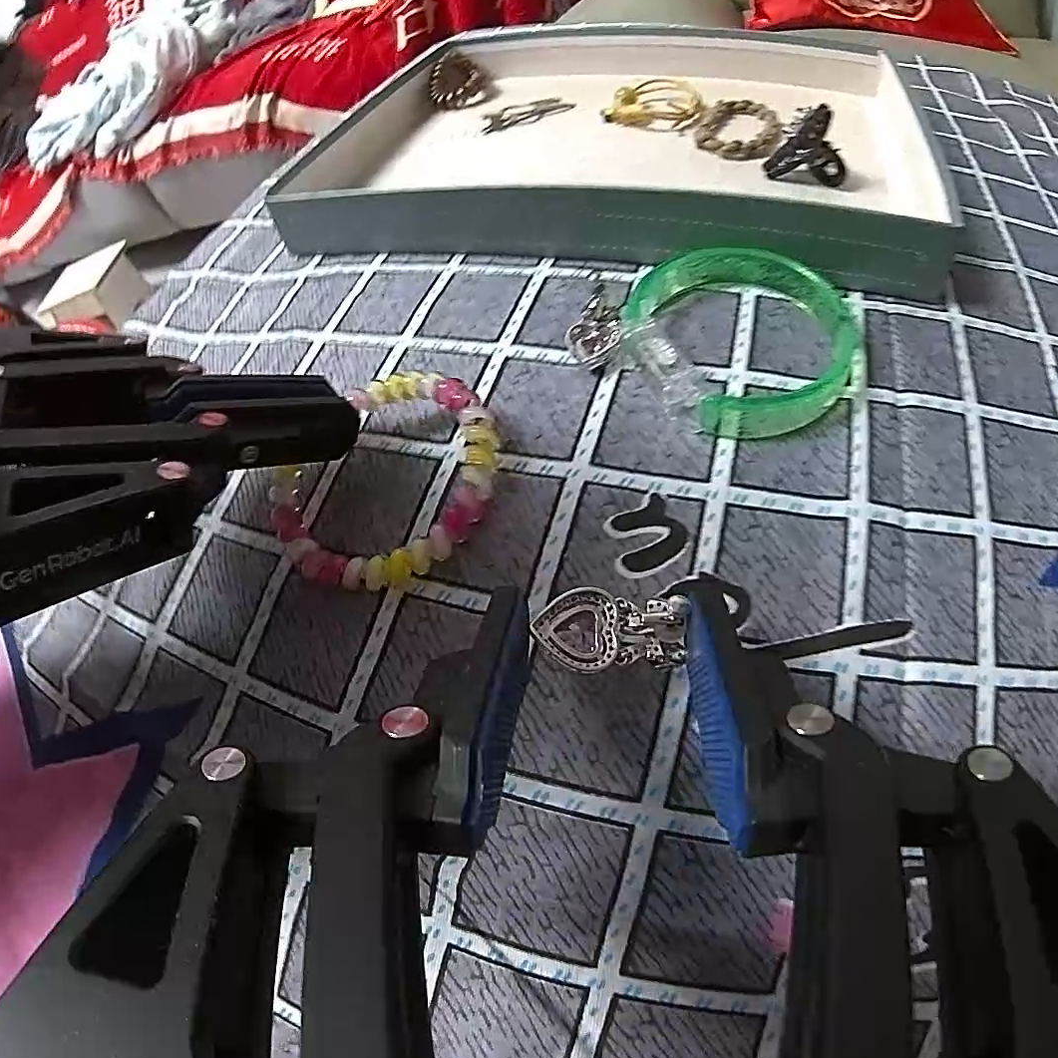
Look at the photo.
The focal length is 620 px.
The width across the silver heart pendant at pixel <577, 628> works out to 1.9 centimetres.
